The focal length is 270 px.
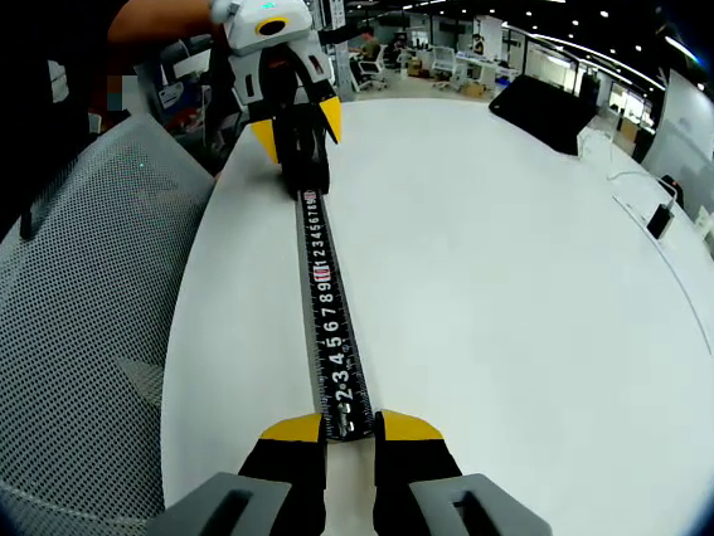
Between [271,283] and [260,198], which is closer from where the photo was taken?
[271,283]

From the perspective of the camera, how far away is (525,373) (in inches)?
5.03

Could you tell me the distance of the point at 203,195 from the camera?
11.92 inches

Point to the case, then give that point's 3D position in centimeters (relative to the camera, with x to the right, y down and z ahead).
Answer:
(306, 165), at (-4.7, -9.6, 23.4)

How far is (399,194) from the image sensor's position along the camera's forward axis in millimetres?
246

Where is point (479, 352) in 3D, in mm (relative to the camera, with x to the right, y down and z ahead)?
(73, 50, 140)

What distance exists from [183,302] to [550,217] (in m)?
0.35

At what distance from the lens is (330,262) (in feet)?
0.60

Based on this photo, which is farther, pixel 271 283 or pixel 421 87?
pixel 421 87

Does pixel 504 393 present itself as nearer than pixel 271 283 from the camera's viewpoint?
Yes

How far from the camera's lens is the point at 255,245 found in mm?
213

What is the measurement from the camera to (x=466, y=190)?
0.25 m

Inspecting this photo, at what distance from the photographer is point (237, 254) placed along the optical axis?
0.680ft

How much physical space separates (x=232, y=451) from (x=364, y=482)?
7.3cm

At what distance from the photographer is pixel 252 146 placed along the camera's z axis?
377mm

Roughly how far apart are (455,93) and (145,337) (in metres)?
4.02

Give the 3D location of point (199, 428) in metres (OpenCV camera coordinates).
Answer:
(-0.092, 0.093, 0.115)

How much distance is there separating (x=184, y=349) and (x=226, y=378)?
44 millimetres
